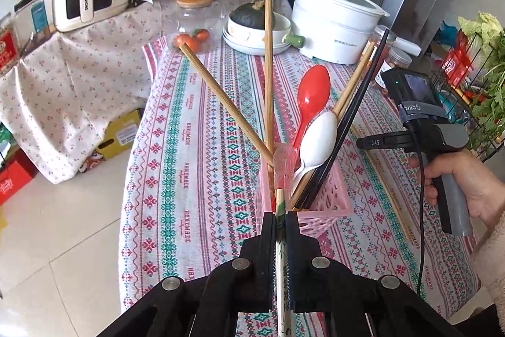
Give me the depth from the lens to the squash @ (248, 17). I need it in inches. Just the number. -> 16.6
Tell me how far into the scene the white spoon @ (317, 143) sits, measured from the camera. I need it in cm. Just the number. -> 19.5
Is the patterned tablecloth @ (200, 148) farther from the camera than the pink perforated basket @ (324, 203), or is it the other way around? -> patterned tablecloth
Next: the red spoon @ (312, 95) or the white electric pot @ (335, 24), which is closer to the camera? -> red spoon
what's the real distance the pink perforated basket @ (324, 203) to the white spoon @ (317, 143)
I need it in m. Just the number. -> 0.070
